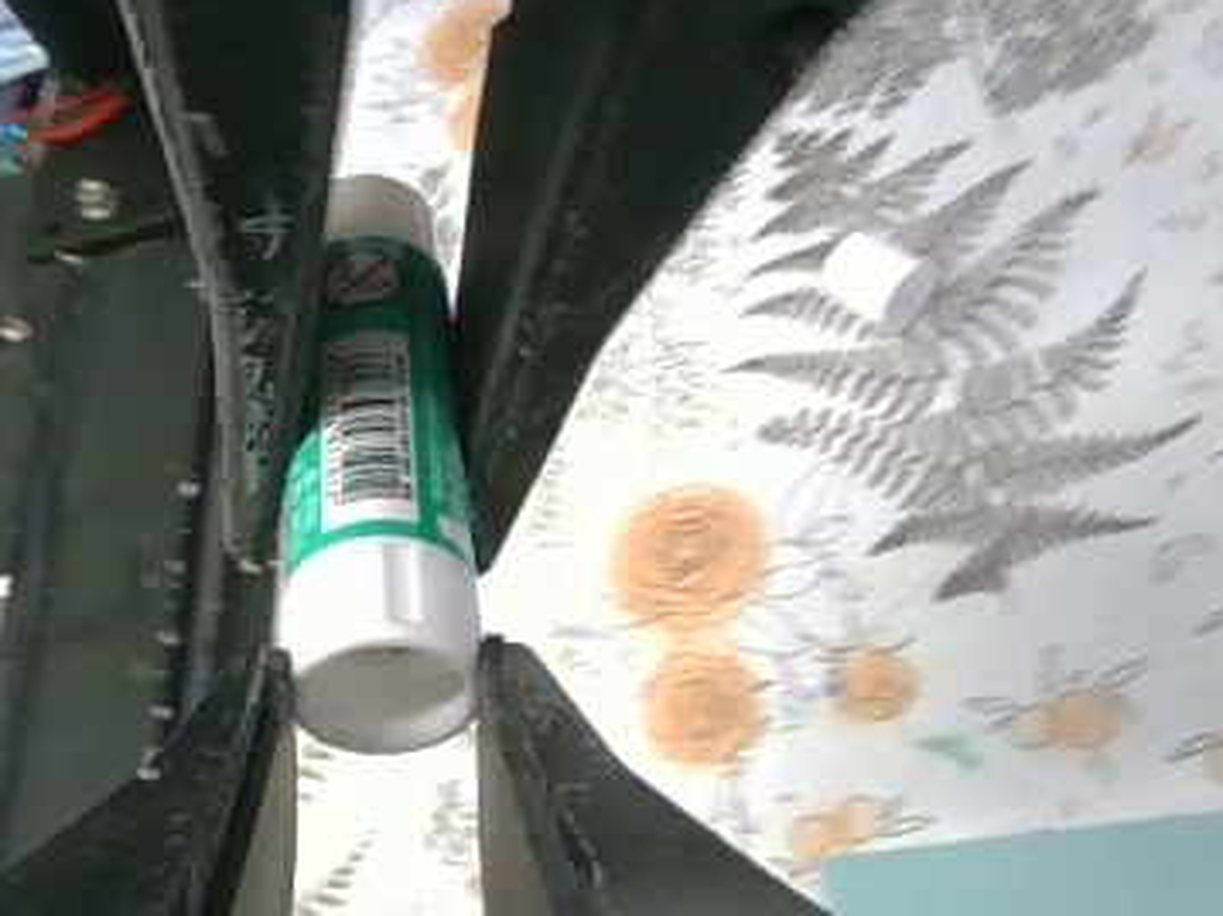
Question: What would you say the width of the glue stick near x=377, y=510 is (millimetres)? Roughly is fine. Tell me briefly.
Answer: roughly 18 millimeters

